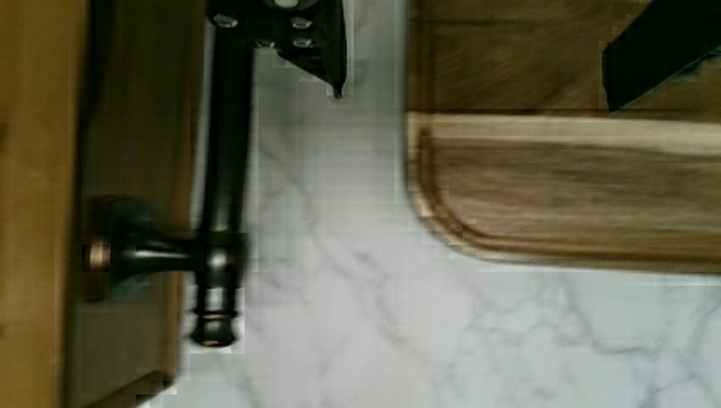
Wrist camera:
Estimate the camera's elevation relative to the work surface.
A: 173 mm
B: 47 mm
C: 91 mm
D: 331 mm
D
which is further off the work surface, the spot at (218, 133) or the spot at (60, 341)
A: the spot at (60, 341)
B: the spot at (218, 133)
A
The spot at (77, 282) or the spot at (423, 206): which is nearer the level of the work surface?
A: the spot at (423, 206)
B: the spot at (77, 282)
A
